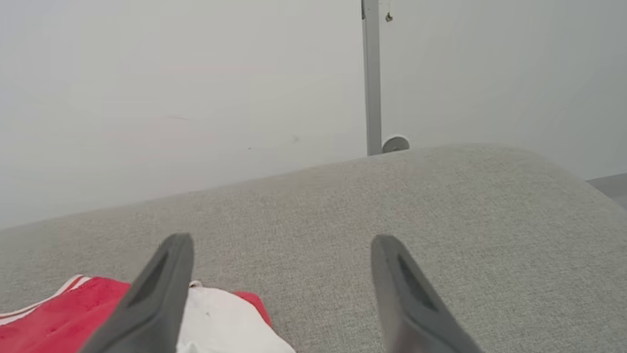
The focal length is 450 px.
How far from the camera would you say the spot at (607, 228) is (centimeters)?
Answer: It's 34.5 centimeters away.
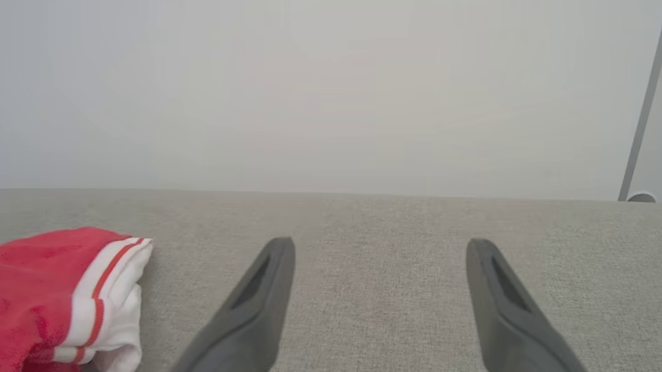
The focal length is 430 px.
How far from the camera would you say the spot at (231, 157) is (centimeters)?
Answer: It's 62.8 centimeters away.
